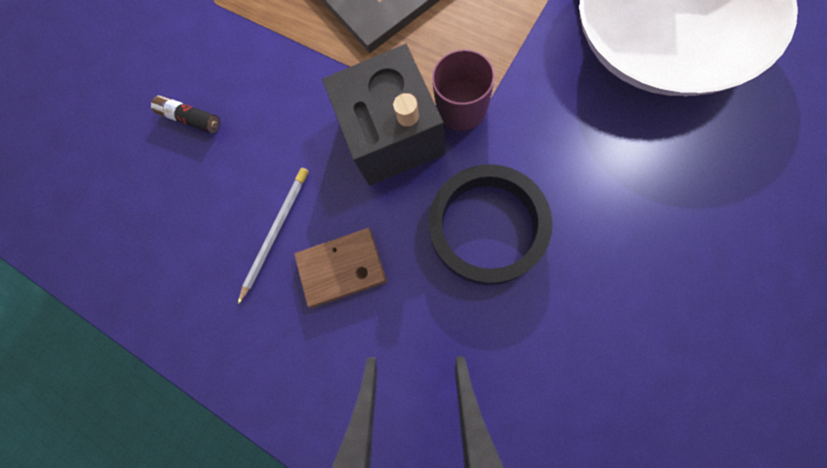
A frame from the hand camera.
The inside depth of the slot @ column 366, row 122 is 6 millimetres.
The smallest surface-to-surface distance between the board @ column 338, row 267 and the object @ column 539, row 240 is 47 millimetres.
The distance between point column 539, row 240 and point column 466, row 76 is 163 millimetres.
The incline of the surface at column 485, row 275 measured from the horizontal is 1 degree.
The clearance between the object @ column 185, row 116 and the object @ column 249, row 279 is 98 millimetres.
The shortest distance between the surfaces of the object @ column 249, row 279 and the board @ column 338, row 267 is 26 millimetres.
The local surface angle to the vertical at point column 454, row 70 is 2 degrees.
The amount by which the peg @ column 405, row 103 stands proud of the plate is 18 millimetres.
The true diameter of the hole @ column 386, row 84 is 29 millimetres.
